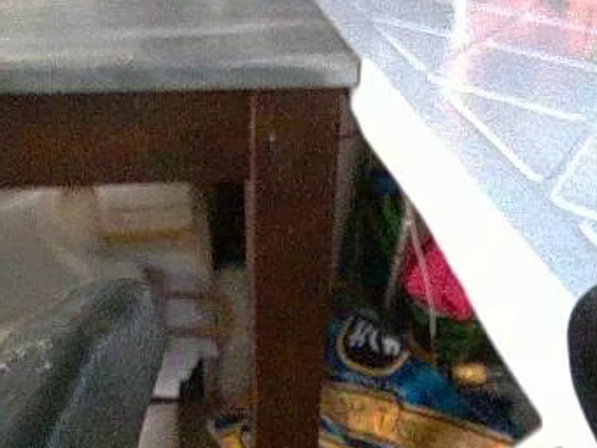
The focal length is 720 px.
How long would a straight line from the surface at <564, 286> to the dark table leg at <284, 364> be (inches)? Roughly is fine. The estimated distance from the dark table leg at <284, 364> to the surface at <564, 286> is 15 in.
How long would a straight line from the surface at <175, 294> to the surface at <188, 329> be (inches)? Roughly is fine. The estimated distance from the surface at <188, 329> to the surface at <175, 294> is 3 in.
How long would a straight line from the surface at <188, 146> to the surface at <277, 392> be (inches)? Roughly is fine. The estimated distance from the surface at <277, 392> to the surface at <188, 146> is 10 in.
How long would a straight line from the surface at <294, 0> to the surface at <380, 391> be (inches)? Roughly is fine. The estimated distance from the surface at <380, 391> to the surface at <294, 0> is 20 in.
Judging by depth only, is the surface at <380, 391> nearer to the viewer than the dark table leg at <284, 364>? nope
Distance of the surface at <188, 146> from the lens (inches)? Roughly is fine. The distance between the lens and the surface at <188, 146> is 19 in.
